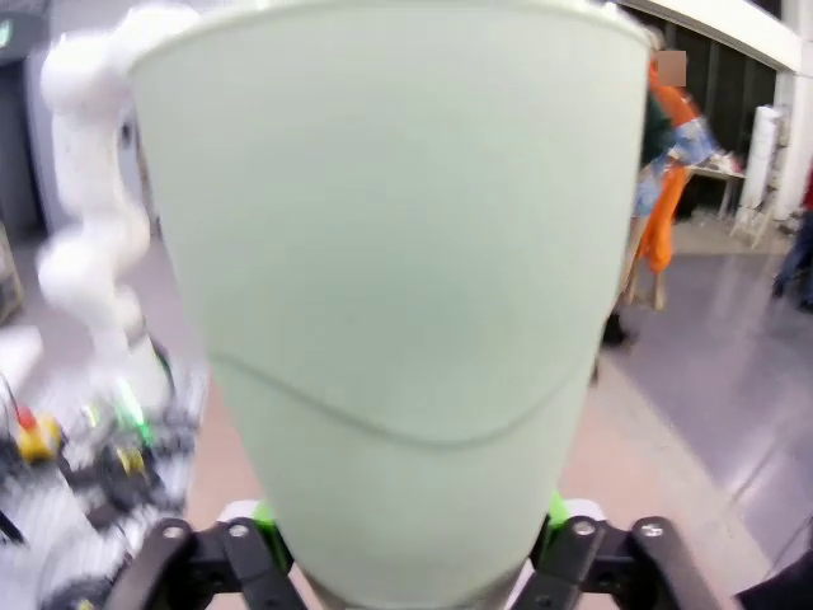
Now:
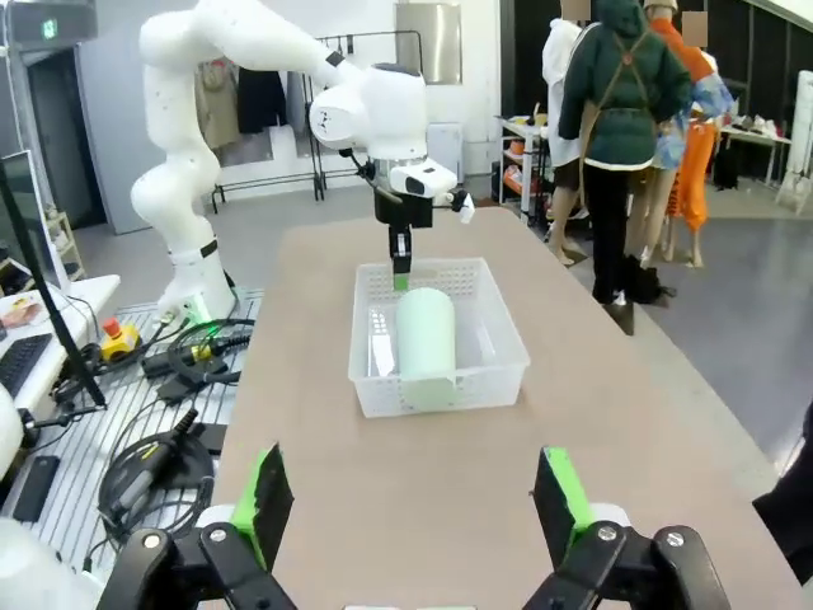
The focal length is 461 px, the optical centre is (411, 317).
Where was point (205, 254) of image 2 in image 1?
[131, 343]
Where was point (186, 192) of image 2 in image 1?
[105, 268]
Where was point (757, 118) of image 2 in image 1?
[713, 153]
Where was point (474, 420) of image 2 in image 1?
out of view
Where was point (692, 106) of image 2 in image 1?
[669, 152]
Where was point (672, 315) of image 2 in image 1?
[635, 360]
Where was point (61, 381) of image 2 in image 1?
out of view
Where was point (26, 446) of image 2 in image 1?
out of view
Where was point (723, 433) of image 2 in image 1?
[692, 497]
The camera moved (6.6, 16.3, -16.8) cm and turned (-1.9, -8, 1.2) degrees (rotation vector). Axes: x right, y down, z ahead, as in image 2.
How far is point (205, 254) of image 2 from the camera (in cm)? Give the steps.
In image 1: (131, 343)
Lens distortion: too large to triangulate
Estimated depth ≈ 93.3 cm
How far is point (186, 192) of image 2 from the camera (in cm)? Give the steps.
In image 1: (105, 268)
Lens distortion: too large to triangulate
Estimated depth ≈ 83.7 cm
